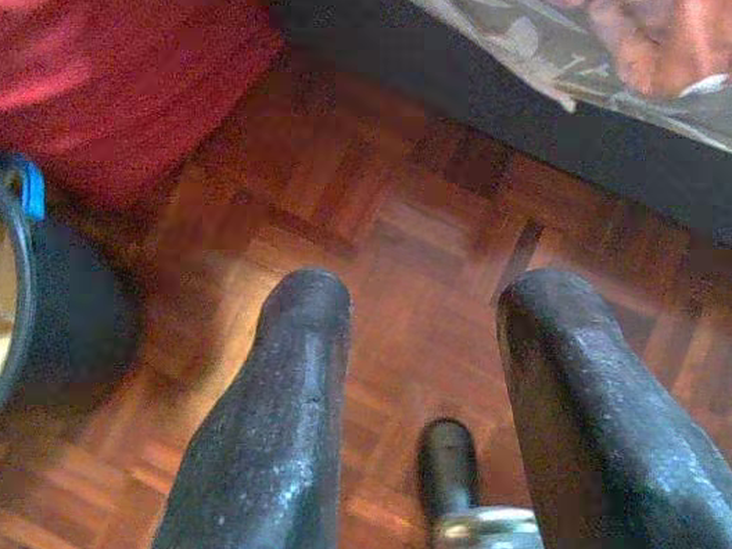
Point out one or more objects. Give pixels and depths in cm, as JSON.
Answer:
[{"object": "wooden parquet floor", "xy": [395, 230], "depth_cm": 70.1}]

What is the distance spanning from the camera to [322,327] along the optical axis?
80mm

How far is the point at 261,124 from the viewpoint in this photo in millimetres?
729

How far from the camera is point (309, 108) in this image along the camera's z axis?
728 mm

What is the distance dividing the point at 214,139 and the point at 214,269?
0.560 feet

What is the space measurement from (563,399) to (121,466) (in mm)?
716

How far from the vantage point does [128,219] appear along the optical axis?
717mm

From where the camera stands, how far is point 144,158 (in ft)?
2.077

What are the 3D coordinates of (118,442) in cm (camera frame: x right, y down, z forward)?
(-29.7, 20.3, 67.9)

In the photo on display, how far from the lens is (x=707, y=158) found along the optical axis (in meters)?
0.506

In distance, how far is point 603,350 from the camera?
7.1cm

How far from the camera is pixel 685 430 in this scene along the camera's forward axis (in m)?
0.059

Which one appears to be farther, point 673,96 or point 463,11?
point 463,11

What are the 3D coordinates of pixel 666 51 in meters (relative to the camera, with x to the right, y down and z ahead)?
(0.194, -0.144, 0.352)

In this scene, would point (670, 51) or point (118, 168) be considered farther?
point (118, 168)

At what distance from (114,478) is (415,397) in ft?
1.219

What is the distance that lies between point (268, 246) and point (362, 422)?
0.246 m

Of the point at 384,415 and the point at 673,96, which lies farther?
the point at 384,415
